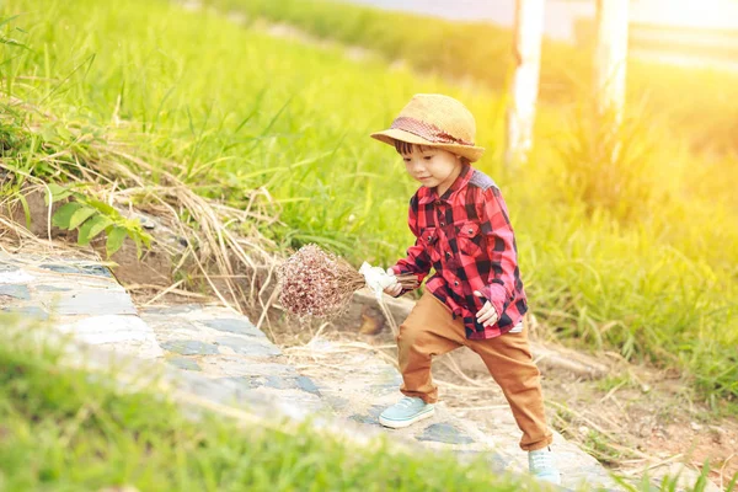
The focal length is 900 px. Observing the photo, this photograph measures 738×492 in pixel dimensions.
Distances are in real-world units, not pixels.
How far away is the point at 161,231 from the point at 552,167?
2618mm

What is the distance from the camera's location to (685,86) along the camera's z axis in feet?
27.6

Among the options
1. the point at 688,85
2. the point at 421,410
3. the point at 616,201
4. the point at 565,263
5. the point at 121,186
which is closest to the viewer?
the point at 421,410

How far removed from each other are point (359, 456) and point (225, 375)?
89 centimetres

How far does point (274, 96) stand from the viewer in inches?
221

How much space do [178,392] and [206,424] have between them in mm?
104

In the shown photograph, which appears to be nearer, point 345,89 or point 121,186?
point 121,186

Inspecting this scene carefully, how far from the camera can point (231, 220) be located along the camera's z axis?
3.35m

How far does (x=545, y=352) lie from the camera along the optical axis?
3615 mm

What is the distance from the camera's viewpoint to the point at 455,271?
2510 mm

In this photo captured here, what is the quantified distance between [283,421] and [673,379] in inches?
94.8

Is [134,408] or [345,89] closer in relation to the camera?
[134,408]

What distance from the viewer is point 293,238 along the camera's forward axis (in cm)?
351

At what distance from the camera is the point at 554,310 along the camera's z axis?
3811 mm

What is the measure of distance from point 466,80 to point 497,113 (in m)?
3.80

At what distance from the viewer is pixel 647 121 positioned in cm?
491

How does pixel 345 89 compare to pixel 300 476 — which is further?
pixel 345 89

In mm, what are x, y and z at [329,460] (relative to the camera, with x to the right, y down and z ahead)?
(-74, 395, 1655)

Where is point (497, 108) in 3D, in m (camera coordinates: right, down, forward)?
(0.80, -0.85, 5.57)

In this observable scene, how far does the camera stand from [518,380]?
250 centimetres

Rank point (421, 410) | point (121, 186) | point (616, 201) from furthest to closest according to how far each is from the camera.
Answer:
1. point (616, 201)
2. point (121, 186)
3. point (421, 410)

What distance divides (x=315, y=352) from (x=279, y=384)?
0.75m

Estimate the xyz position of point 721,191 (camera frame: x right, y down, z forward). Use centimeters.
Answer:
(234, -36, 596)
